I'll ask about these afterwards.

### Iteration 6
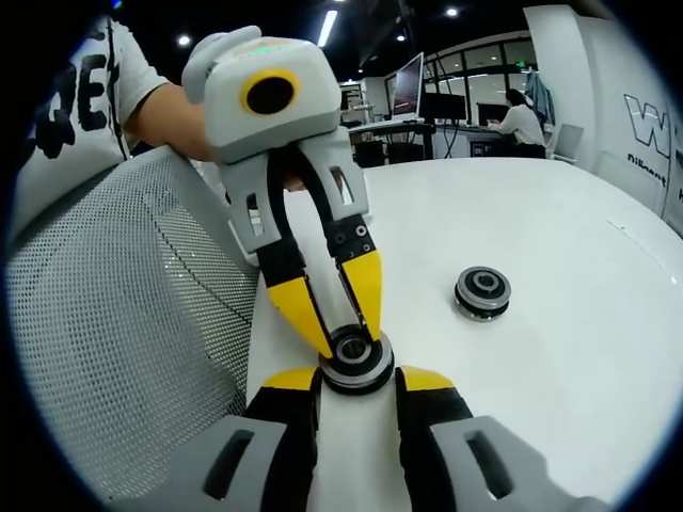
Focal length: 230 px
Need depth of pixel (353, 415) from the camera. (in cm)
10.2 centimetres
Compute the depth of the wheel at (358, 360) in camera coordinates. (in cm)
11.1 centimetres

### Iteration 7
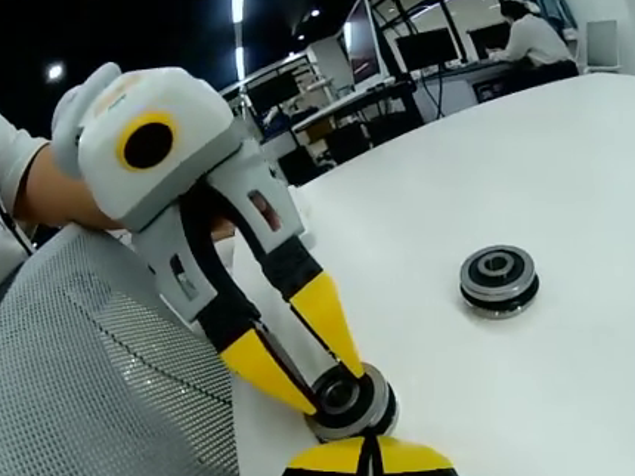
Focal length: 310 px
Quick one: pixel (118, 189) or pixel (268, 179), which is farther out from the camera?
pixel (268, 179)
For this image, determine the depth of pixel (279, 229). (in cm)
14.2 centimetres
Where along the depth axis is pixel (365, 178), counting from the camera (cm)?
45.0 centimetres
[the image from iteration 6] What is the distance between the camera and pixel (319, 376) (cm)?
10.3 centimetres
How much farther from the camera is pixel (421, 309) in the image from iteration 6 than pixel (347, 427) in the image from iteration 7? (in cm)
4.7 centimetres

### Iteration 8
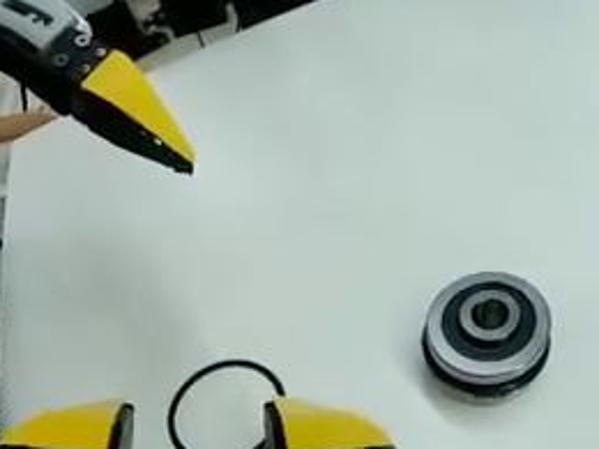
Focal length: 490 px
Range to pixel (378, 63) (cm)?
36.7 centimetres
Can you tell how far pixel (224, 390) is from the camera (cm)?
16.9 centimetres
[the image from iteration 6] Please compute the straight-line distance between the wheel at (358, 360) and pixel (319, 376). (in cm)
2.2 centimetres
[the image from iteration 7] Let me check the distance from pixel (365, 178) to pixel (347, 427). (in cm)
38.3 centimetres
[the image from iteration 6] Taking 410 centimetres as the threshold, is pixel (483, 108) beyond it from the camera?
no
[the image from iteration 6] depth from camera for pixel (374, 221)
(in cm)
28.5 centimetres
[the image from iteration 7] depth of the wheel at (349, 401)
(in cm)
11.8 centimetres
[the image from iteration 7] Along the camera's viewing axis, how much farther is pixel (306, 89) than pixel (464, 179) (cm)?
340.1 centimetres
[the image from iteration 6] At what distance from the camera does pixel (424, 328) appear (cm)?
14.3 centimetres
